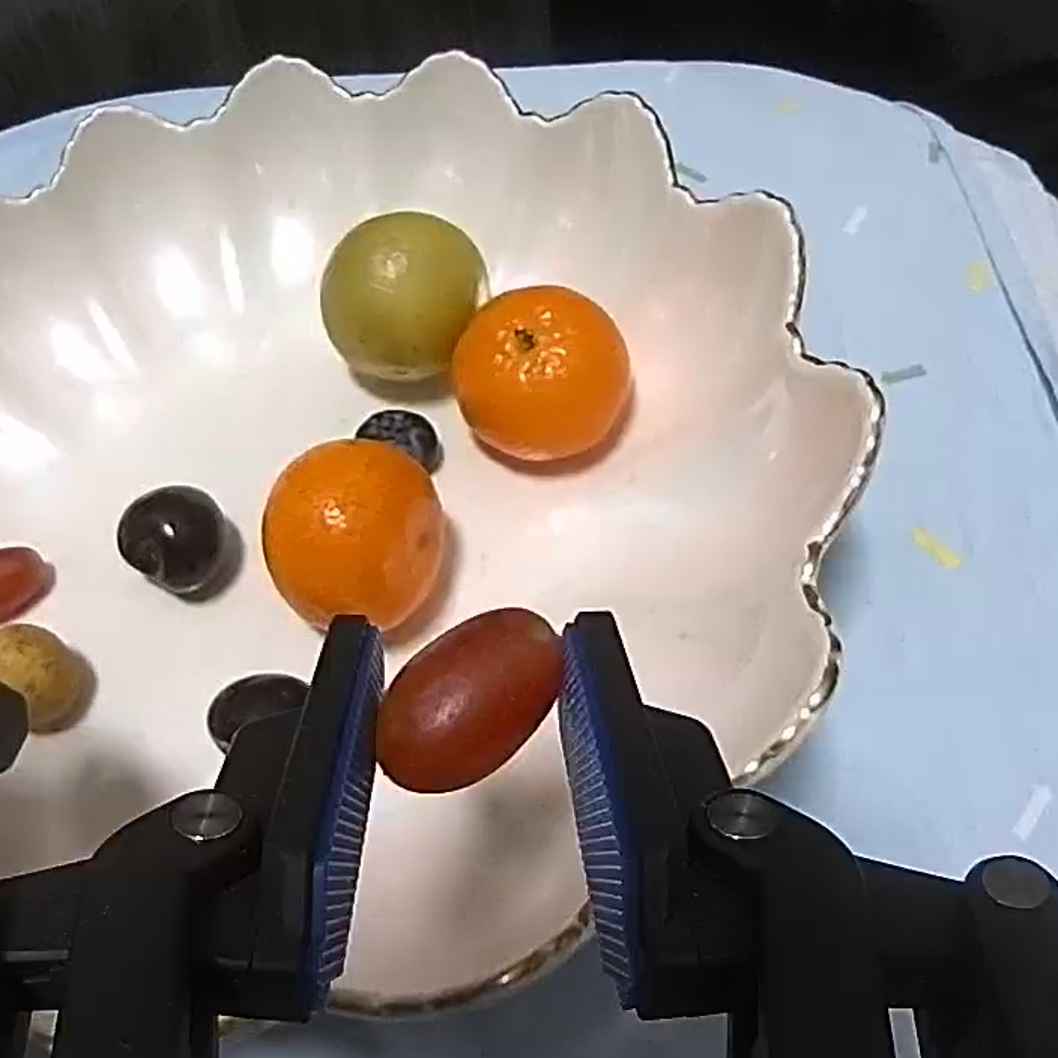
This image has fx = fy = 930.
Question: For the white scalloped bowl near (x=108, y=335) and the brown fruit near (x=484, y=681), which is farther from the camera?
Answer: white scalloped bowl

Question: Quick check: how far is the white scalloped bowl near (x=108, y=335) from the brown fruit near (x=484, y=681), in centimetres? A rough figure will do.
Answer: 23

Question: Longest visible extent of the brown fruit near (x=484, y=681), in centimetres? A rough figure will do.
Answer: 3

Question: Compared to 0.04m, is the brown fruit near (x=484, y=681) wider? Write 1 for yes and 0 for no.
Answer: 0

